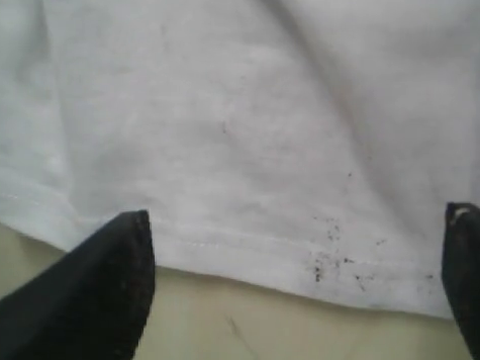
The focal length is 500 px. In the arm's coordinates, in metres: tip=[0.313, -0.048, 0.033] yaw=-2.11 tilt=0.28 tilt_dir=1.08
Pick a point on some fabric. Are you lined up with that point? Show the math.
Fabric: at (282, 72)
Going straight down, the gripper lands at: (339, 149)
Offset right in the picture ≈ -0.020 m
Offset up in the picture ≈ 0.026 m
Picture right, in the arm's axes = (cos(yaw), sin(yaw)) = (cos(-2.11), sin(-2.11)) = (-0.513, -0.858)
Picture up, in the arm's axes = (-sin(yaw), cos(yaw)) = (0.858, -0.513)
Move = offset right × picture right + offset up × picture up = -0.020 × (-0.513, -0.858) + 0.026 × (0.858, -0.513) = (0.033, 0.004) m
Goal = tip + move = (0.313, -0.048) + (0.033, 0.004) = (0.346, -0.044) m
Distance to move = √(0.033² + 0.004²) = 0.033 m
Lined up (within 0.02 m)? 0.033 ≥ 0.02, so no
